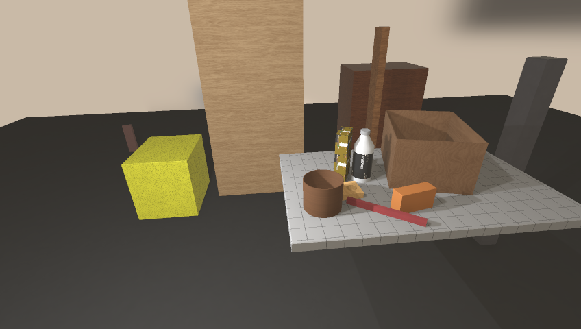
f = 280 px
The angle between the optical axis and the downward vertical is 64 degrees.
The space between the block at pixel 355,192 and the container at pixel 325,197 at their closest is 1.3 centimetres.
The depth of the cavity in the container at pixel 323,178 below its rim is 8.6 centimetres.
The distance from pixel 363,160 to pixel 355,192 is 11.6 centimetres.
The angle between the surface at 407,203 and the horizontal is 90 degrees.
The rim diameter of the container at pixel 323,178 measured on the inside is 11.1 centimetres.
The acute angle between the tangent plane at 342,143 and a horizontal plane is 90 degrees.
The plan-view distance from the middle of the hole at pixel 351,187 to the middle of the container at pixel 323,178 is 11.9 centimetres.
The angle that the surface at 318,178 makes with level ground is 90 degrees.
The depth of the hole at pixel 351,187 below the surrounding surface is 1.5 centimetres.
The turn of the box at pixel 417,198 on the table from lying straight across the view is 18 degrees.
